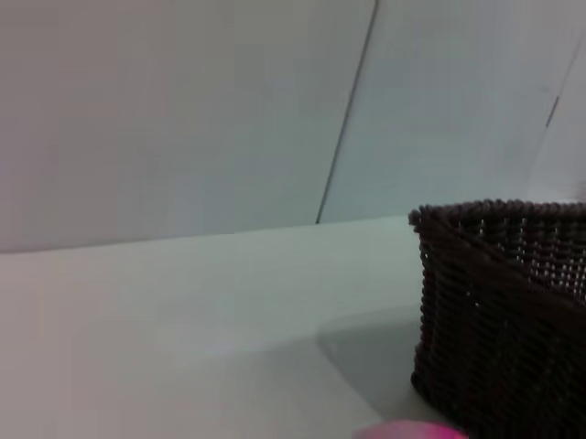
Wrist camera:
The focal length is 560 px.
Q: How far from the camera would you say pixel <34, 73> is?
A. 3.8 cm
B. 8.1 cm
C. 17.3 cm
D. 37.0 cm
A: D. 37.0 cm
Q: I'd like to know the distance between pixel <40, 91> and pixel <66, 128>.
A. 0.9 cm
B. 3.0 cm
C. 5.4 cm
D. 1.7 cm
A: B. 3.0 cm
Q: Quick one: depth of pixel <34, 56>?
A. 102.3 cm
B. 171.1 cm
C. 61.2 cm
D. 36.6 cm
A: D. 36.6 cm
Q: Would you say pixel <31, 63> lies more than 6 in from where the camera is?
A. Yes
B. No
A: A. Yes
